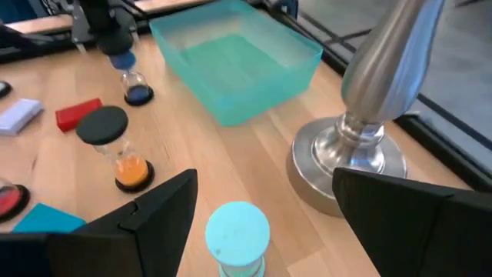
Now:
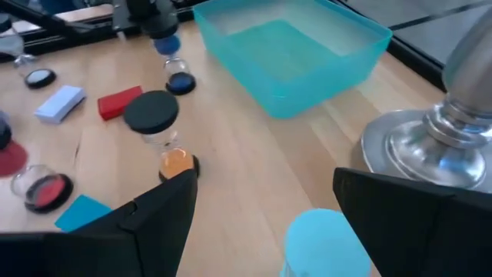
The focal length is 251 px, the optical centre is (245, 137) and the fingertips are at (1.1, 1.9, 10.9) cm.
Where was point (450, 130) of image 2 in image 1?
[351, 135]
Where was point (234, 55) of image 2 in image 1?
[186, 68]
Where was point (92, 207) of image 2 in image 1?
[51, 214]
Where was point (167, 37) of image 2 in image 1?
[123, 53]
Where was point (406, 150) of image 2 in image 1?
[325, 152]
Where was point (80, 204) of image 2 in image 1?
[38, 212]
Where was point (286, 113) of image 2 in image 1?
[234, 121]
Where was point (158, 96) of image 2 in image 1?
[109, 112]
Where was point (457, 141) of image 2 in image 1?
[358, 143]
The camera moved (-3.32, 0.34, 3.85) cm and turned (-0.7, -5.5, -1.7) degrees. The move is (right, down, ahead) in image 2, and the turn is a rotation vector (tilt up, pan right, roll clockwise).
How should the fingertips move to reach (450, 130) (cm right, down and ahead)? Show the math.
Match in image 1: (351, 135)
Lens distortion: small
With the camera's turn undone = (351, 135) rotated by (0.7, 5.5, 1.7) degrees = (381, 135)
Disparity in x = 381 - 450 = -69 px
Pixels from centre = 381 - 245 = 136 px
Depth = (focal length * move right - pixels from centre * move ahead) / disparity = (251 * (-3.32) - 136 * 3.85) / (-69) = (-833.32 - 523.6) / (-69) = -1356.92 / (-69) = 19.7 cm
Right of the camera ≈ 16.3 cm
Down from the camera ≈ -0.6 cm
From the fingertips = (right, down, depth) - fingertips = (16.3, -0.6, 19.7) - (1.1, 1.9, 10.9) = (15.2, -2.5, 8.8) cm
Between the fingers? no
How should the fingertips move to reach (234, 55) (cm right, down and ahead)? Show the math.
Match in image 1: (186, 68)
Lens distortion: small
With the camera's turn undone = (186, 68) rotated by (0.7, 5.5, 1.7) degrees = (213, 65)
Disparity in x = 213 - 234 = -21 px
Pixels from centre = 213 - 245 = -32 px
Depth = (focal length * move right - pixels from centre * move ahead) / disparity = (251 * (-3.32) - (-32) * 3.85) / (-21) = (-833.32 - (-123.2)) / (-21) = -710.12 / (-21) = 33.8 cm
Right of the camera = (x - centre x) * depth / focal length = (234 - 245) * 33.8 / 251 = -1.5 cm
Down from the camera = (y - centre y) * depth / focal length = (55 - 137) * 33.8 / 251 = -11.0 cm
From the fingertips = (right, down, depth) - fingertips = (-1.5, -11.0, 33.8) - (1.1, 1.9, 10.9) = (-2.6, -12.9, 22.9) cm
Between the fingers? no
